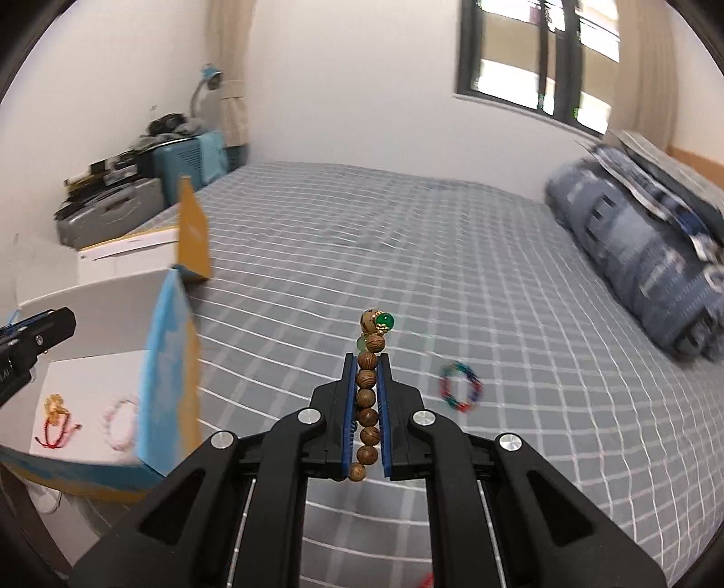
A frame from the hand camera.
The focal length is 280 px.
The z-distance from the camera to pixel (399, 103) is 94.2 centimetres.
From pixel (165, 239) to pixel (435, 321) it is 52.8 centimetres.
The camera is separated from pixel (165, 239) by 43.6 centimetres.
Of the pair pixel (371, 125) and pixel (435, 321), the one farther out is pixel (371, 125).
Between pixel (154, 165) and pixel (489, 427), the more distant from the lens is pixel (154, 165).
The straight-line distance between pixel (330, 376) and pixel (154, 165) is 111.7 centimetres.
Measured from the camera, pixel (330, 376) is 31.3 centimetres away.
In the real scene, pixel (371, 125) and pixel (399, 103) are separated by 15.1 centimetres, point to point.
